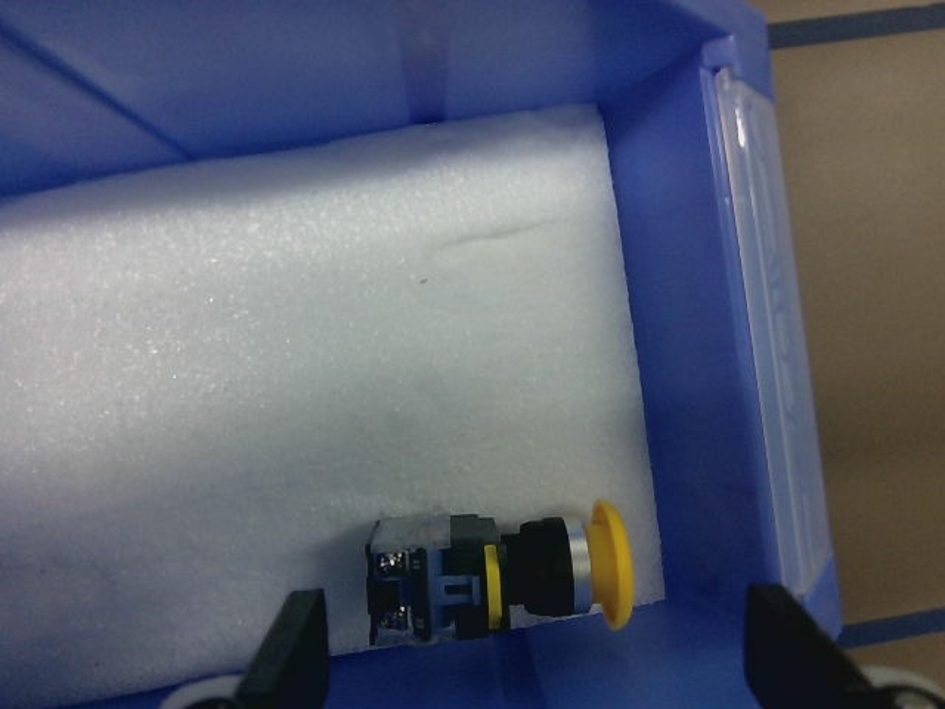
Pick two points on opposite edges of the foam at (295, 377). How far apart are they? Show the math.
Actual span ≈ 16.6 cm
Endpoints: (259, 157), (341, 651)
Apparent span = √((341 − 259)² + (651 − 157)²) = 501 px
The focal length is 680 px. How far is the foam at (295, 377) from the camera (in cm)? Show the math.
Depth = focal length × actual span / apparent span = 680 × 16.6 / 501 = 22.5 cm
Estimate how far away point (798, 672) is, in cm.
11.9
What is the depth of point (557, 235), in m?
0.230
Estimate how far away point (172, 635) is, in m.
0.226
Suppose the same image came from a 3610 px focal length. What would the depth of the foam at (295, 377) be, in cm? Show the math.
Depth = focal length × actual span / apparent span = 3610 × 16.6 / 501 = 119.6 cm
